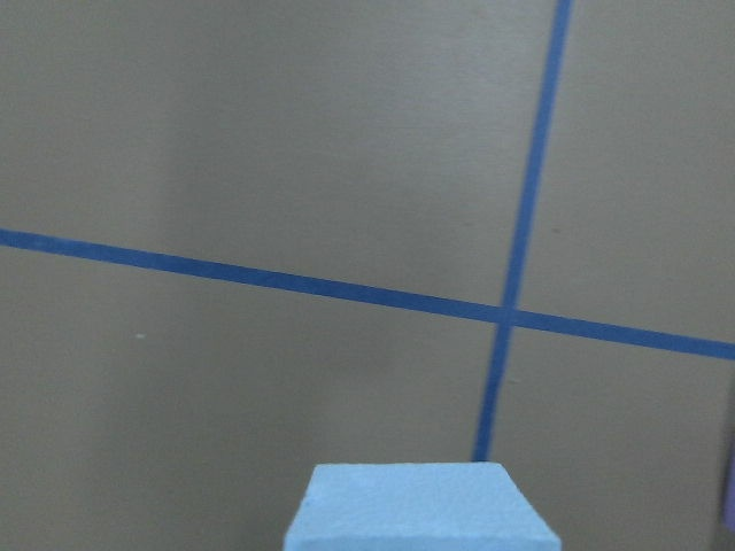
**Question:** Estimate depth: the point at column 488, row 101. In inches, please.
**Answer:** 13.1in or so.

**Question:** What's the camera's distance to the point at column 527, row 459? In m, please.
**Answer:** Somewhere near 0.319m.

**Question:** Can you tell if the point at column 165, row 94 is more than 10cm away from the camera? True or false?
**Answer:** True

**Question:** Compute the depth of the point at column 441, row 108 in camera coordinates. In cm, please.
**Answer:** Estimated at 33.0cm.

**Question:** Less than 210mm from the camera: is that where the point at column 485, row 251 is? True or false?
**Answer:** False

